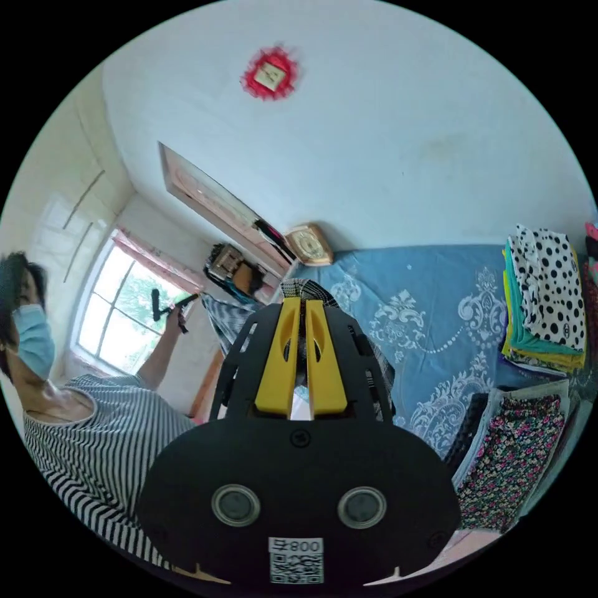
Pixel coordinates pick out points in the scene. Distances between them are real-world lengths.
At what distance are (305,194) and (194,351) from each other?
324.4cm

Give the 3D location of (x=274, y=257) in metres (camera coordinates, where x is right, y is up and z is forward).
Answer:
(-0.305, 0.592, 2.156)

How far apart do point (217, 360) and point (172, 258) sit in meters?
2.078

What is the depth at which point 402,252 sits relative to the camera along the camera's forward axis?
72.3 centimetres

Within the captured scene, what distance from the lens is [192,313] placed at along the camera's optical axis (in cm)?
282.6

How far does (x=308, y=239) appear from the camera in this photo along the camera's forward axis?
1.080 meters

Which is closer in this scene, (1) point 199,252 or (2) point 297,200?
(2) point 297,200

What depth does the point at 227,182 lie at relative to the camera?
96.5cm

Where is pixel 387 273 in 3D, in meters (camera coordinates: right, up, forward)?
(0.413, 0.141, 0.742)

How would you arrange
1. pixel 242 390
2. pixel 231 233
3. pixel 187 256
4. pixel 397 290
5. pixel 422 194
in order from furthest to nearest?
pixel 187 256 → pixel 231 233 → pixel 397 290 → pixel 422 194 → pixel 242 390

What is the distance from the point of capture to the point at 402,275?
681 millimetres

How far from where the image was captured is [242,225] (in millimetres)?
1689

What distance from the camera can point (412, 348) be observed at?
51.5cm

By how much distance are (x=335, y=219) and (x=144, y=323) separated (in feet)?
10.999

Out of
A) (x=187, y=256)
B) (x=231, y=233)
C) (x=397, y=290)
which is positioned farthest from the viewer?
(x=187, y=256)

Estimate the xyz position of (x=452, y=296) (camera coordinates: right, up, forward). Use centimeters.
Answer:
(54.1, 2.6, 47.4)

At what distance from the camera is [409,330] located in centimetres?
55.5

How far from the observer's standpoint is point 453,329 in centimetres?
43.0

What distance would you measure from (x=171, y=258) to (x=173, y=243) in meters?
0.276

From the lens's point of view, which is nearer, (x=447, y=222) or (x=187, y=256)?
(x=447, y=222)

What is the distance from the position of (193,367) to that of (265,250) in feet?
8.577

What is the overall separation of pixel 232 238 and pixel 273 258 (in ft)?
1.950

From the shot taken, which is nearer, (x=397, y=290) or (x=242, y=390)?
(x=242, y=390)
